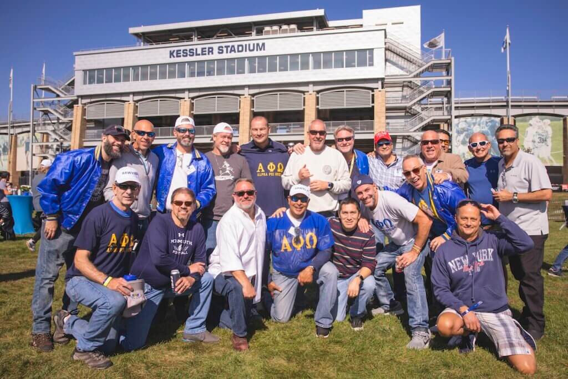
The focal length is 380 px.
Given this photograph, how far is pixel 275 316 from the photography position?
17.4 ft

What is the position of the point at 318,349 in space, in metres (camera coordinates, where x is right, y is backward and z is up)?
(0.39, -4.34, -1.82)

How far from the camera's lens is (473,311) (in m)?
4.22

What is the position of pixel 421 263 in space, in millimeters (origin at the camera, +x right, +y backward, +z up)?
(1725, -4820, -934)

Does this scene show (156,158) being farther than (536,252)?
Yes

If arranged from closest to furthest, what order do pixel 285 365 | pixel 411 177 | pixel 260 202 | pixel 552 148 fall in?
pixel 285 365 < pixel 411 177 < pixel 260 202 < pixel 552 148

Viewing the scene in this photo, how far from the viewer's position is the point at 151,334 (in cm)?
475

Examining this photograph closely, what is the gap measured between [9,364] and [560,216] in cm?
2704

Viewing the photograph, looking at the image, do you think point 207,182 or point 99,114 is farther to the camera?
point 99,114

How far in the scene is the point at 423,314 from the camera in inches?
178

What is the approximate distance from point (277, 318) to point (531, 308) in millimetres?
3140

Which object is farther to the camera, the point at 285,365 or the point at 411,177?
the point at 411,177

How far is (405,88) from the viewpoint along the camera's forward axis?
1602 inches

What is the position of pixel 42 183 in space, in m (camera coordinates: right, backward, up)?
(-2.65, -4.22, 0.06)

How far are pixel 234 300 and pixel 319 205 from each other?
78.4 inches

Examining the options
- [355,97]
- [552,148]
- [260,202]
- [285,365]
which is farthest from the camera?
[552,148]

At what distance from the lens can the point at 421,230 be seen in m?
4.79

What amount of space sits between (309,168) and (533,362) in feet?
11.5

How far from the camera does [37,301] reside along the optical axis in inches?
168

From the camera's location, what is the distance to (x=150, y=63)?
43000mm

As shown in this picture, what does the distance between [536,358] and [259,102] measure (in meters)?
38.9

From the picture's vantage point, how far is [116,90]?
144 feet

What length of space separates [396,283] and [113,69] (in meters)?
46.2
